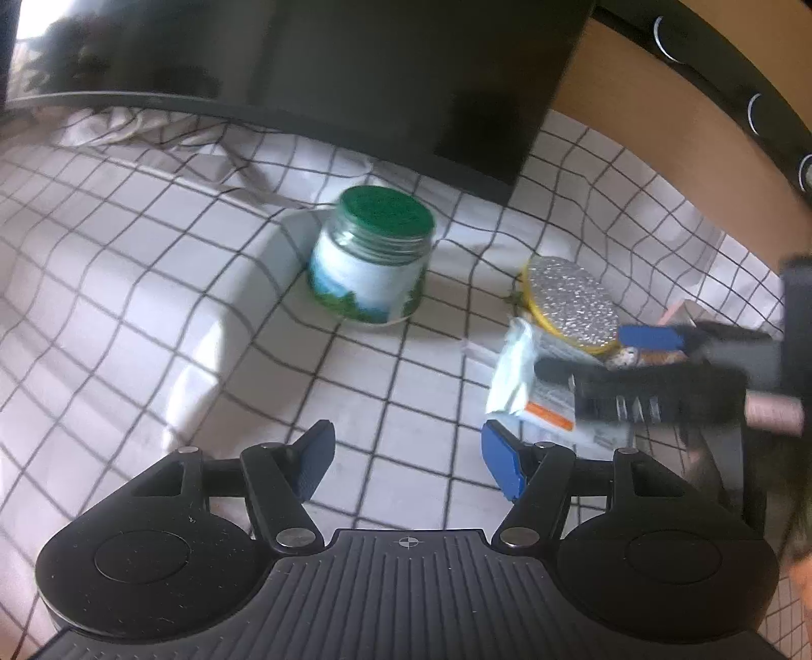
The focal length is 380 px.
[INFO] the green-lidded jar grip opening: 0.073 m
